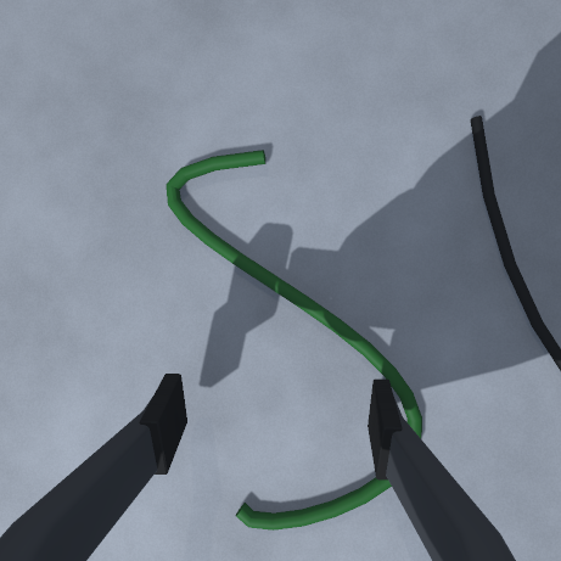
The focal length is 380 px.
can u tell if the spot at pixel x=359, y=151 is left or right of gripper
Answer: right
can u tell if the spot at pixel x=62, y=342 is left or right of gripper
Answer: left
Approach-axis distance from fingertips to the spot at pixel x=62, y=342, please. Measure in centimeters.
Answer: 2.6 cm along the approach axis.
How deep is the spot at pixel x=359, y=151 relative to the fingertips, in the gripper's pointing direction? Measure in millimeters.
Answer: Still 54 mm.
